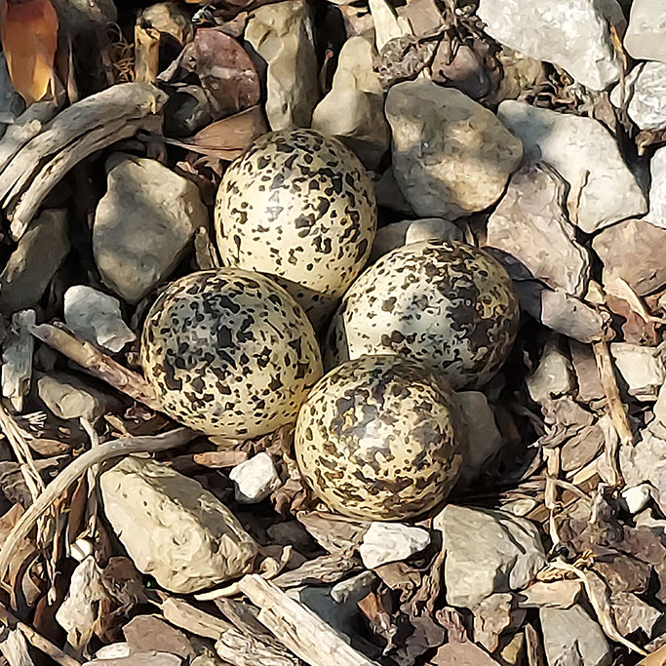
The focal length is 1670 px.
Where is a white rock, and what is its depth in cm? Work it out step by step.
Location: (174, 526)
Opposite edges: (103, 473), (238, 574)
Size in pixels = sqrt((238 - 103)**2 + (574 - 473)**2) = 169 px
True size ~ 2.7 cm
Distance from the camera = focal length * true size / size in pixels = 1670 * 2.7 / 169 = 26.7 cm
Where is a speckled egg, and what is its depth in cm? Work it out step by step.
Location: (298, 215)
Opposite edges: (265, 136), (333, 307)
Size in pixels = sqrt((333 - 265)**2 + (307 - 136)**2) = 184 px
True size ~ 3.1 cm
Distance from the camera = focal length * true size / size in pixels = 1670 * 3.1 / 184 = 28.1 cm
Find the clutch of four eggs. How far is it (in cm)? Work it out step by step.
Location: (367, 337)
Opposite edges: (217, 194), (457, 472)
Size in pixels = sqrt((457 - 217)**2 + (472 - 194)**2) = 367 px
True size ~ 6.1 cm
Distance from the camera = focal length * true size / size in pixels = 1670 * 6.1 / 367 = 27.8 cm
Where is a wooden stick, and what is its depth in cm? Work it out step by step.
Location: (97, 363)
Opposite edges: (31, 326), (160, 406)
Size in pixels = sqrt((160 - 31)**2 + (406 - 326)**2) = 152 px
True size ~ 2.6 cm
Distance from the camera = focal length * true size / size in pixels = 1670 * 2.6 / 152 = 28.6 cm
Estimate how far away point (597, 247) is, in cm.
30.2
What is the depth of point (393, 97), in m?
0.30
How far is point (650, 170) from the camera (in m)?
0.30
